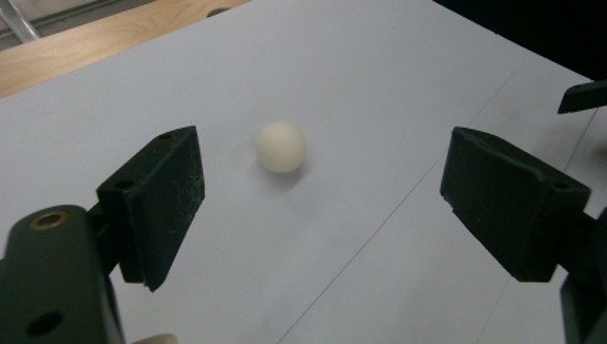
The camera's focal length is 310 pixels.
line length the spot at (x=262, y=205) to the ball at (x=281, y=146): 4.7 centimetres
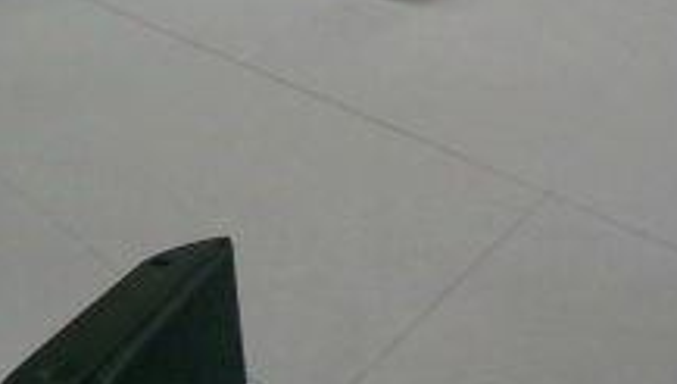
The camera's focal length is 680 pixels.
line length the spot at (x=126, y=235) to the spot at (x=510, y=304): 11.6 centimetres
